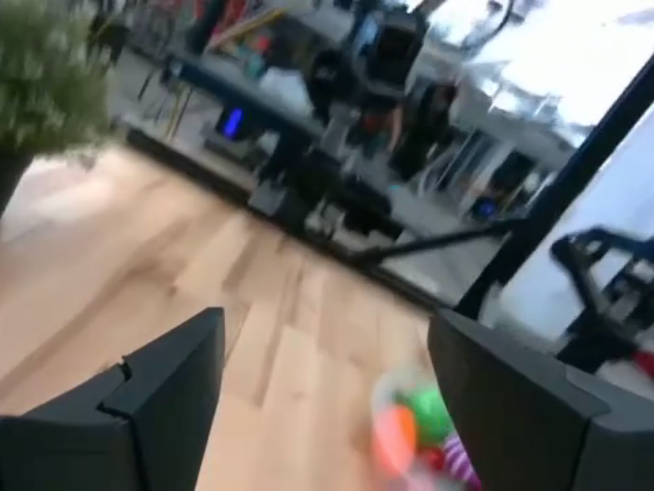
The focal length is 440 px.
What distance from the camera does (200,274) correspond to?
0.420 metres

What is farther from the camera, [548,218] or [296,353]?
[548,218]

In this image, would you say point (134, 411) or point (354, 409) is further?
point (354, 409)

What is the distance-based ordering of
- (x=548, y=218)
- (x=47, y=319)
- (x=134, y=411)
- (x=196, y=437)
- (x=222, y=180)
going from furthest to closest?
(x=548, y=218) → (x=222, y=180) → (x=47, y=319) → (x=196, y=437) → (x=134, y=411)

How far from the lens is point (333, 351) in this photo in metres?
0.428

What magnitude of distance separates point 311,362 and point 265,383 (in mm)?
61

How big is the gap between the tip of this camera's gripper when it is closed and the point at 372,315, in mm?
424

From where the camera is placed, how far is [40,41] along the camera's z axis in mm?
300

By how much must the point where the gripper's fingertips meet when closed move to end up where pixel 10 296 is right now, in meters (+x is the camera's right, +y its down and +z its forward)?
(-0.223, 0.016, 0.180)

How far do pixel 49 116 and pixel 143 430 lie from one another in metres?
0.358

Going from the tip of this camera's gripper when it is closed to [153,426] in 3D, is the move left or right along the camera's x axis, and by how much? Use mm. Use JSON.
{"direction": "left", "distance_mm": 26}

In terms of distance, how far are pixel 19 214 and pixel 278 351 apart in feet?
0.839

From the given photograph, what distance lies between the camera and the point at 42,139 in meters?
0.335

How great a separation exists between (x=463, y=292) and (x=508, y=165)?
7.116ft

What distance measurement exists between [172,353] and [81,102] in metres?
0.346

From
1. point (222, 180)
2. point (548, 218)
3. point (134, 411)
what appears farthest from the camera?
point (548, 218)

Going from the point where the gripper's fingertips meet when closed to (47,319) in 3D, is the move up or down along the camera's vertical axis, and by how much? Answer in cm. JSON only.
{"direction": "down", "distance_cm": 3.2}

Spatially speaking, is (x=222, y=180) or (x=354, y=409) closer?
(x=354, y=409)

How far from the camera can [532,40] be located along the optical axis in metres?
2.440

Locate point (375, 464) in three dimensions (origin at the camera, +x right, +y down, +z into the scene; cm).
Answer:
(3.6, 16.7, 33.8)

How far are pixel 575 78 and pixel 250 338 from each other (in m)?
2.644

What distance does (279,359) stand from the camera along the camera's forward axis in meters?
0.380

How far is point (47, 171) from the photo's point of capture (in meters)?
0.434

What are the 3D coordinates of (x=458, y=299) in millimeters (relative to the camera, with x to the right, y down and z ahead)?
(204, 85, 711)

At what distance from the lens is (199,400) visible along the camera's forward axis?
83 millimetres

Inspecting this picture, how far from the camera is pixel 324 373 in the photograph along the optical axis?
394 mm

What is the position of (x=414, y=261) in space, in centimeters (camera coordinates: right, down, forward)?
(14.4, 2.6, 75.2)
